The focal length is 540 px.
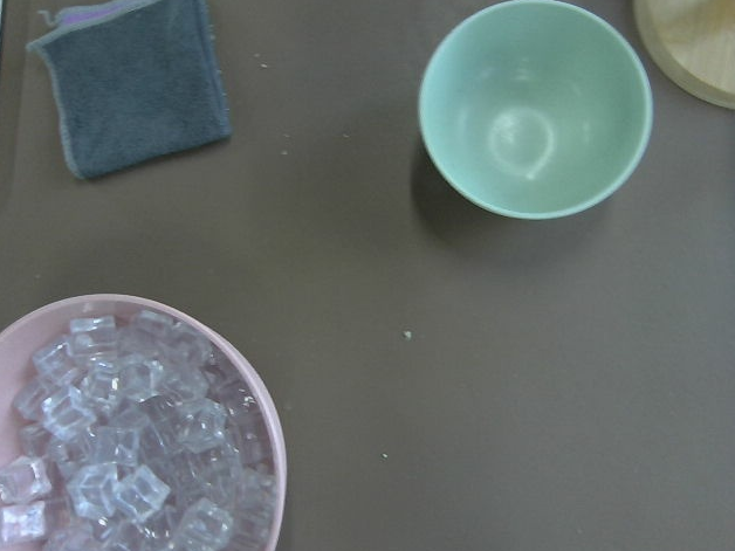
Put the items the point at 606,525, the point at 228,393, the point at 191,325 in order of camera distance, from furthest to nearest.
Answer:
the point at 606,525 > the point at 228,393 > the point at 191,325

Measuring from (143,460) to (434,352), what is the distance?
195mm

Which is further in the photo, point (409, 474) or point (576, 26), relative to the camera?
point (409, 474)

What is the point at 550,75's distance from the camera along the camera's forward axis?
36.0 centimetres

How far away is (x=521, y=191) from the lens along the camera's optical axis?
0.361 metres

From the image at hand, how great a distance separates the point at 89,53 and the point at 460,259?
31.7 centimetres

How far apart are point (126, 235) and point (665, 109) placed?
393mm

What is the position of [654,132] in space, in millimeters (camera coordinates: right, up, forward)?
(196, 98, 368)

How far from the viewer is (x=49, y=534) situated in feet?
1.069

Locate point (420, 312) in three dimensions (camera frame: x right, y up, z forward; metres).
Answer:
(0.037, -0.026, 0.373)

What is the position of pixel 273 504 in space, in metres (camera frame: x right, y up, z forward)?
(-0.053, -0.128, 0.303)

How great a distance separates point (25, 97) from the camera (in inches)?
16.58

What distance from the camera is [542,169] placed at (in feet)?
1.200

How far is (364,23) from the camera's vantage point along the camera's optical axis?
1.301 feet

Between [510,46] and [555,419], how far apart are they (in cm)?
24.6

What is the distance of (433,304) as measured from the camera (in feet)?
1.223

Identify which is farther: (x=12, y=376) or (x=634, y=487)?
(x=634, y=487)

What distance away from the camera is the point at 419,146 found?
38.4 centimetres

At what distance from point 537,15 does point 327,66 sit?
14.9 centimetres

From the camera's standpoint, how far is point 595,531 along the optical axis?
348 mm

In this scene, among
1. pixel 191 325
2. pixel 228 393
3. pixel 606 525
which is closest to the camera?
pixel 191 325

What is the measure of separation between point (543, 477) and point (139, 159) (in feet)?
1.177

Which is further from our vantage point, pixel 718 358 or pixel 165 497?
pixel 718 358
